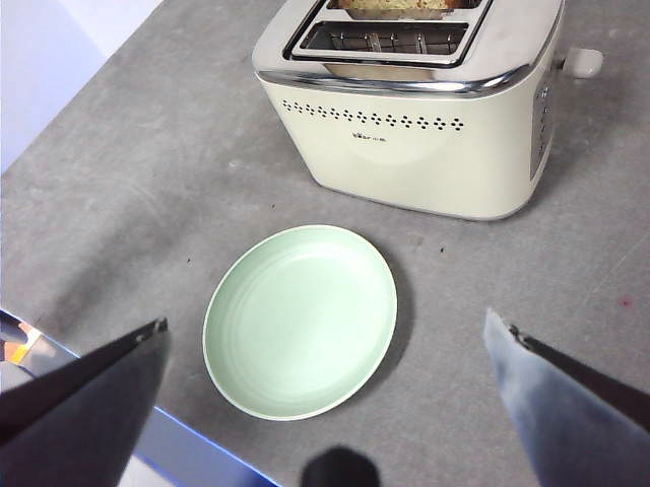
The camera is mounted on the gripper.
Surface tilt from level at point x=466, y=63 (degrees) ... 3
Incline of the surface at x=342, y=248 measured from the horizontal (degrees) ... 39
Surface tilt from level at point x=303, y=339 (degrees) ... 1
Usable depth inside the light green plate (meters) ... 0.021
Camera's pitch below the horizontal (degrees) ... 53
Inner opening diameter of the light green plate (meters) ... 0.188
